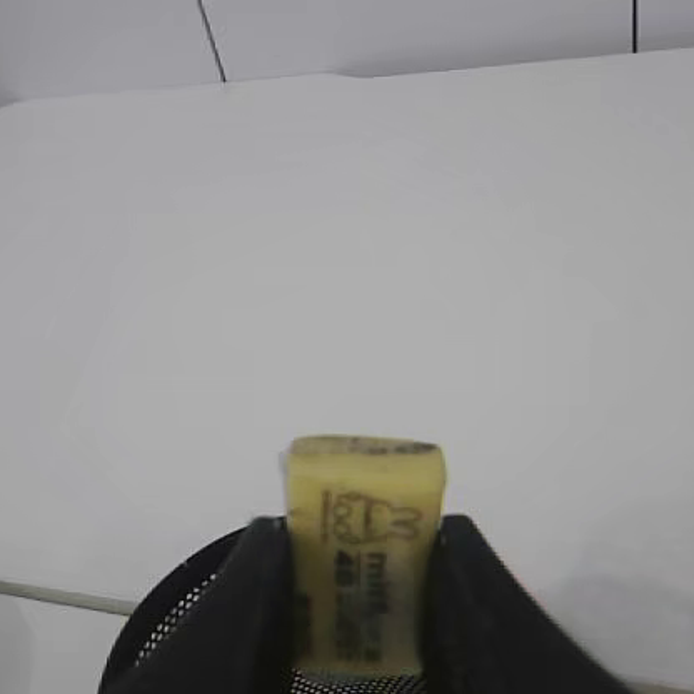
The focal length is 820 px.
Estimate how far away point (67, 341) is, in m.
0.518
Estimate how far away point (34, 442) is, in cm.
44.1
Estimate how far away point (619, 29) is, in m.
0.708
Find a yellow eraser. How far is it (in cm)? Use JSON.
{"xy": [366, 524], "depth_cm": 10.7}
